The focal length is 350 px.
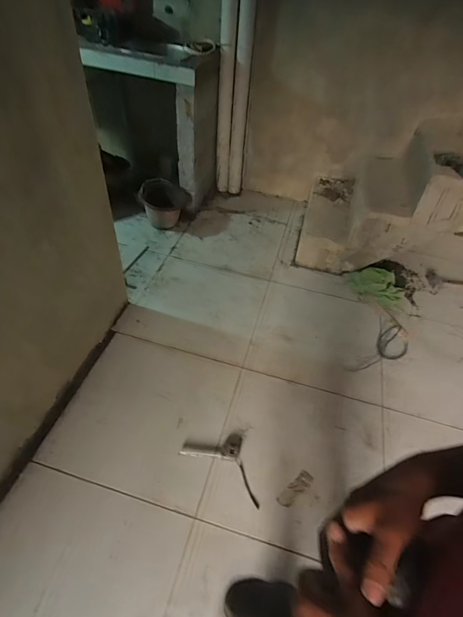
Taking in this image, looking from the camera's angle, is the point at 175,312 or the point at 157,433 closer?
the point at 157,433

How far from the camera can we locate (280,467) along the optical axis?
1.303 m

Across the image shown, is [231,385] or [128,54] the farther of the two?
[128,54]

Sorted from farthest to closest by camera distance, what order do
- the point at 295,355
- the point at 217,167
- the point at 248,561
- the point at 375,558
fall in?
the point at 217,167
the point at 295,355
the point at 248,561
the point at 375,558

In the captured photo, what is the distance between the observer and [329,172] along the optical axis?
2473mm

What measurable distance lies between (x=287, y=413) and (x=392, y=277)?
1102 mm

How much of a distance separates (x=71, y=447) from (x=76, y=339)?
0.403 meters

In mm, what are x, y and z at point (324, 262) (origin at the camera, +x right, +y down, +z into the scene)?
(568, -283, 2121)

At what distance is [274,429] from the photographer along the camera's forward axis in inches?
55.57

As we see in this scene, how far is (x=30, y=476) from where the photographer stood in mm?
1233

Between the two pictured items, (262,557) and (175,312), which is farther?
(175,312)

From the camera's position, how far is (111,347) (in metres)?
1.628

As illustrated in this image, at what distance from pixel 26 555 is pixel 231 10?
2914 millimetres

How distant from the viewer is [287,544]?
3.758 feet

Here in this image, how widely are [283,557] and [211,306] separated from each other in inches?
45.08

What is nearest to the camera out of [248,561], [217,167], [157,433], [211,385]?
[248,561]

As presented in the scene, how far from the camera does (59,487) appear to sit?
3.982 ft

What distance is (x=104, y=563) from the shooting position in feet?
3.565

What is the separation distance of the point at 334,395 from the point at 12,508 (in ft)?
4.251

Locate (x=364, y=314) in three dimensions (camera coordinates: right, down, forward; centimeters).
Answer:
(73.3, 3.5, 190.3)

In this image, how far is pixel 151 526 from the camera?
1.145 meters

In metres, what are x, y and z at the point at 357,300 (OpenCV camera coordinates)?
(0.718, -0.046, 1.973)

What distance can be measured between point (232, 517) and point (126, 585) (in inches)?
14.58
